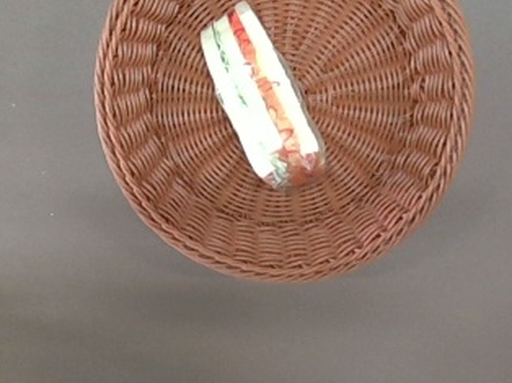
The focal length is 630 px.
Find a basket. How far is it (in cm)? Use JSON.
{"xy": [167, 178], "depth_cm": 53.9}
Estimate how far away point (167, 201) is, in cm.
53.1
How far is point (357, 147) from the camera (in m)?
0.54
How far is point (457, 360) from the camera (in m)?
0.62
